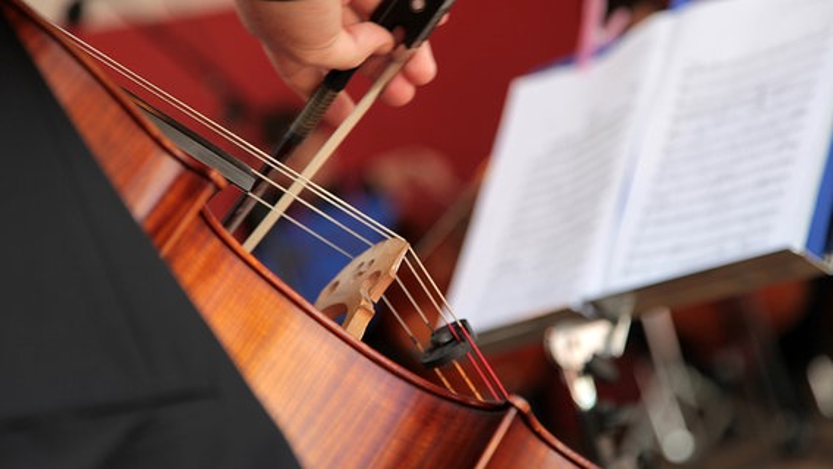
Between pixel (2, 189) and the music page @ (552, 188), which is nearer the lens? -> pixel (2, 189)
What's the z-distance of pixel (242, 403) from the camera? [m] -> 0.77
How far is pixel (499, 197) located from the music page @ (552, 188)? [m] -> 0.07
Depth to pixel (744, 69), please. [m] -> 1.35
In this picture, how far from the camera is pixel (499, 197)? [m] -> 1.49
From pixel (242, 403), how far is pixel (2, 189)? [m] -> 0.14
